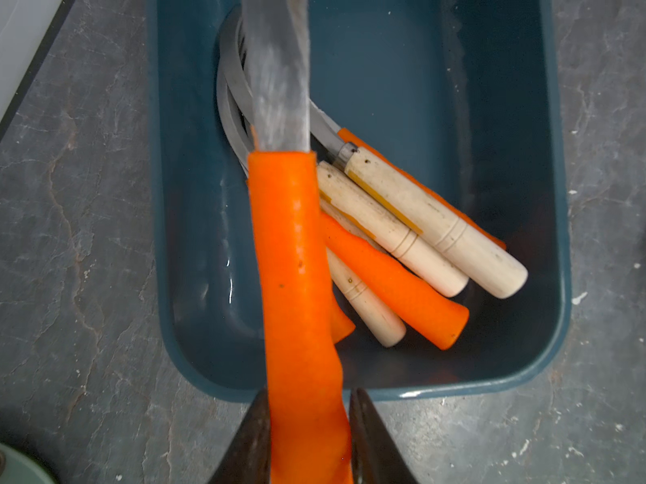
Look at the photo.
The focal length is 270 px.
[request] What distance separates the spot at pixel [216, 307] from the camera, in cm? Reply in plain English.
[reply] The z-distance from the camera to the spot at pixel [216, 307] is 20.9 centimetres.
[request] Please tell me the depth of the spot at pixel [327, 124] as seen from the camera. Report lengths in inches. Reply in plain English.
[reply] In this image, the depth of the spot at pixel [327, 124] is roughly 8.0 inches.
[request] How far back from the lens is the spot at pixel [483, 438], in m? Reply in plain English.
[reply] Seen from the camera, the spot at pixel [483, 438] lies at a depth of 0.234 metres.
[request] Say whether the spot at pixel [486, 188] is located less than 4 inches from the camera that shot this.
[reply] no
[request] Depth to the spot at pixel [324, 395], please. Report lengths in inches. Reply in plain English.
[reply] From the lens, the spot at pixel [324, 395] is about 2.9 inches away.
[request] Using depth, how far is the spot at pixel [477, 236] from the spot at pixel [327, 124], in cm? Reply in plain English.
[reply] In the real scene, the spot at pixel [477, 236] and the spot at pixel [327, 124] are separated by 12.5 centimetres, point to point.
